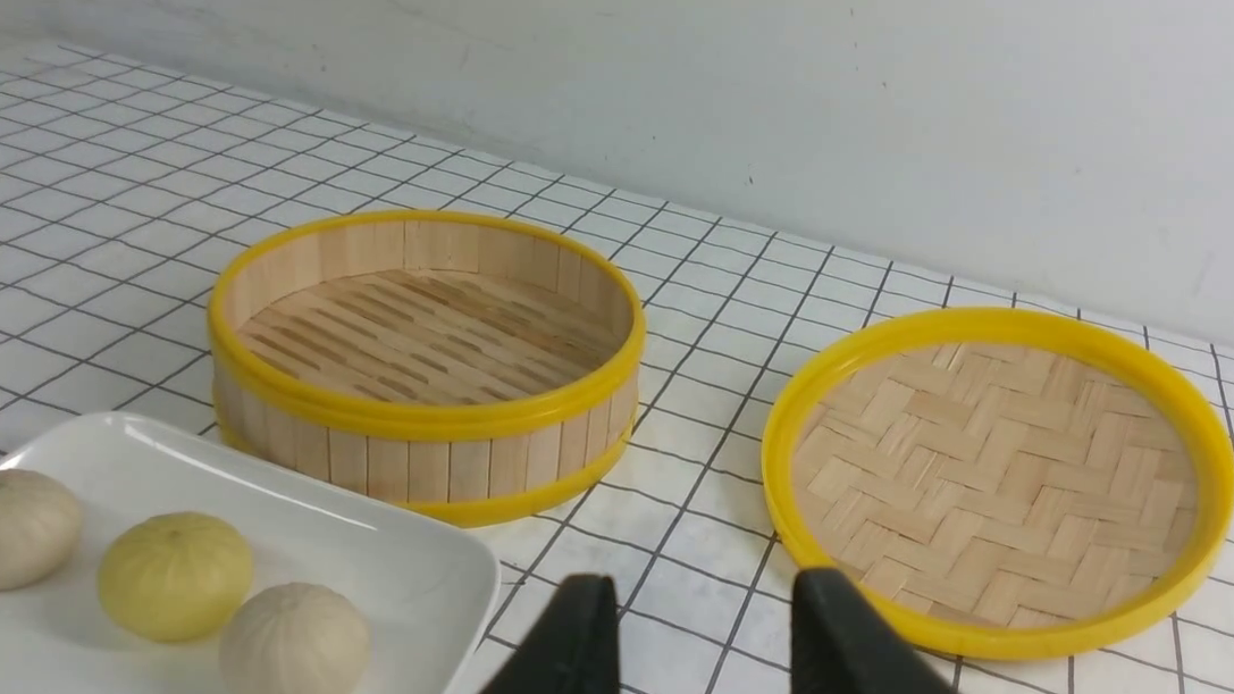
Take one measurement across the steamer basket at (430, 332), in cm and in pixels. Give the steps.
Physical size ≈ 21.6 cm
Opposite edges: (209, 311), (636, 406)
Apparent size = √((636 - 209)² + (406 - 311)²) = 437 px
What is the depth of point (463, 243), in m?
0.65
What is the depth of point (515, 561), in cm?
47.8
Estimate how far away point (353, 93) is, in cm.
95.9
